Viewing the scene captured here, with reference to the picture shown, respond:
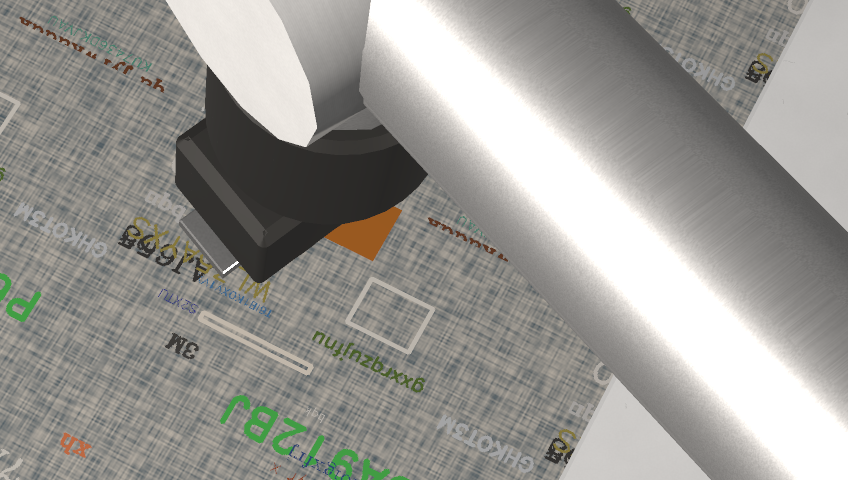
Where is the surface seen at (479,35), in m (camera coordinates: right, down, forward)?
(0.013, -0.047, 0.601)

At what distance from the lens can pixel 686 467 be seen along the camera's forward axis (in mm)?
1143

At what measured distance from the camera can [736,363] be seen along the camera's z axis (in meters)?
0.565

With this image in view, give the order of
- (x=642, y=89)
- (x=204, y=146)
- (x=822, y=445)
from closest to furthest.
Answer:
(x=822, y=445), (x=642, y=89), (x=204, y=146)

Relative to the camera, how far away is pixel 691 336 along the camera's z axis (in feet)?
1.873

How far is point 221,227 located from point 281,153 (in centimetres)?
8.3

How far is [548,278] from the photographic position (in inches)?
23.53

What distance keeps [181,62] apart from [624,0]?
333 mm

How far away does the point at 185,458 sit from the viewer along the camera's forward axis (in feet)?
5.853

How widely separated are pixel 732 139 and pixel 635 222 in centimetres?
3.2

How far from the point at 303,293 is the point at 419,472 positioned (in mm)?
155

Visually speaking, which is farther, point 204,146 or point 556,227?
point 204,146

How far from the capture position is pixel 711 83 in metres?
1.926

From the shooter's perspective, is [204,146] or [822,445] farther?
[204,146]

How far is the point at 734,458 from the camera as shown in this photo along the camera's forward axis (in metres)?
0.570

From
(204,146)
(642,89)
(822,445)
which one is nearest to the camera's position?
(822,445)

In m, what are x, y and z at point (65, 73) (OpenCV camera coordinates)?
(-0.261, -0.121, 1.900)

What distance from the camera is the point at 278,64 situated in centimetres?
62.4

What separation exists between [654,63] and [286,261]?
0.228m

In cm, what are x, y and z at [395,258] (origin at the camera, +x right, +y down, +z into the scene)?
(-2.0, 1.3, 185.4)

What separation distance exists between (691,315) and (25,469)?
125.5cm

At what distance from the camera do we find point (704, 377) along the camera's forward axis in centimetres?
57.0
